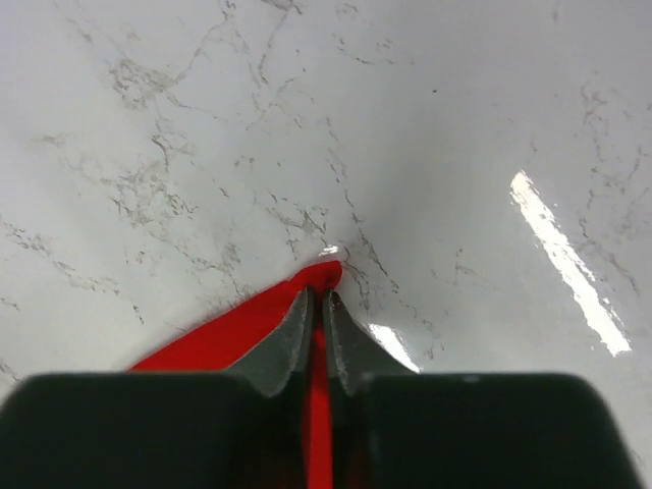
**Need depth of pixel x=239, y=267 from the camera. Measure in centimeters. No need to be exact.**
Pixel x=239, y=267 sits about 16 cm away.

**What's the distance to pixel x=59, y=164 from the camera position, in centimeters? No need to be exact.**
About 18 cm from the camera.

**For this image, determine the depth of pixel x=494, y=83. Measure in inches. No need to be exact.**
The depth is 5 in.

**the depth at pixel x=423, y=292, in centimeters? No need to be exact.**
14 cm, roughly.

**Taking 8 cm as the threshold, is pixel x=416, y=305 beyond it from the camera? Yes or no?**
yes

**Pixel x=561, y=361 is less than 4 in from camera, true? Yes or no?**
no

